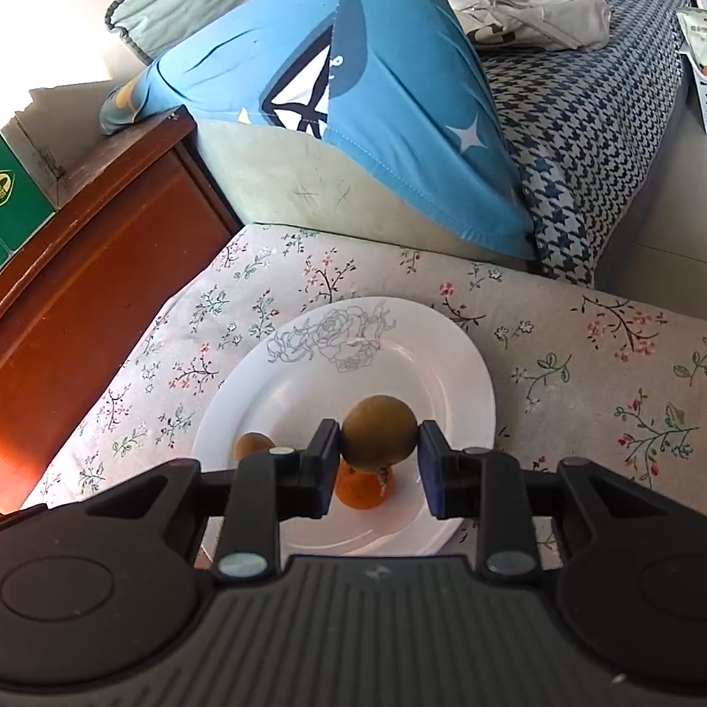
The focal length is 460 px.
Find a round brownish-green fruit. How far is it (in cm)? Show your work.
Pixel: (380, 424)
Edge pixels: (379, 395), (379, 470)
Apparent size = 470 - 395 = 75 px
True size ~ 2.3 cm
Distance = focal length * true size / apparent size = 460 * 2.3 / 75 = 14.1 cm
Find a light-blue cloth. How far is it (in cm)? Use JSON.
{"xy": [407, 106], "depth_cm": 24.2}
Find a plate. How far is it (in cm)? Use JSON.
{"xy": [350, 350], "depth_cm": 30.6}
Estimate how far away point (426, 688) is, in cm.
3.6
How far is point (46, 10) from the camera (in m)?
0.497
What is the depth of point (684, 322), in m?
0.218
